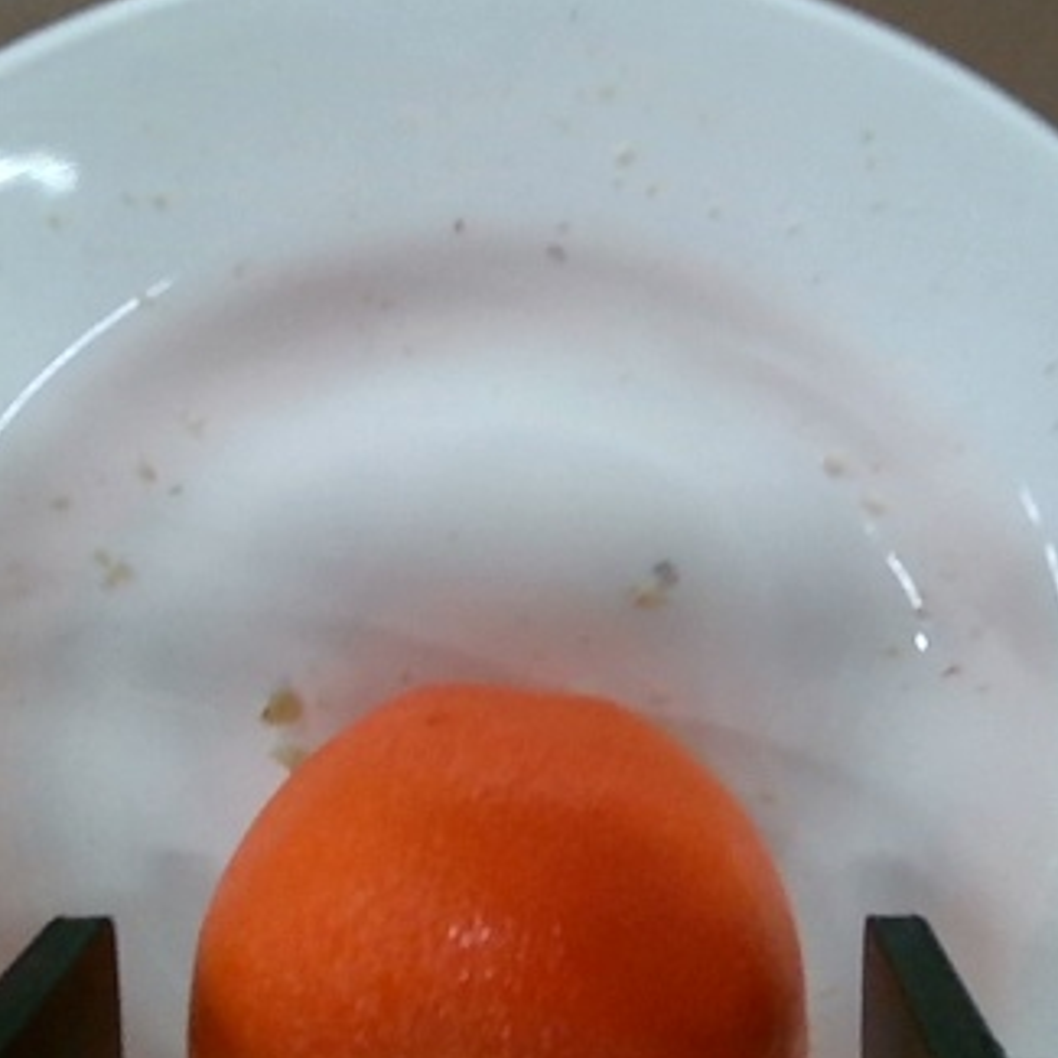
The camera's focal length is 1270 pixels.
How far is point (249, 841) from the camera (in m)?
0.143
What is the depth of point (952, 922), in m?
0.176
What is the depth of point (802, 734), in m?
0.178
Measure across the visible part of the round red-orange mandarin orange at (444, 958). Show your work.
Physical size ≈ 6.6 cm
Endpoints: (196, 958), (799, 958)
Size in pixels = 799 - 196 = 603 px
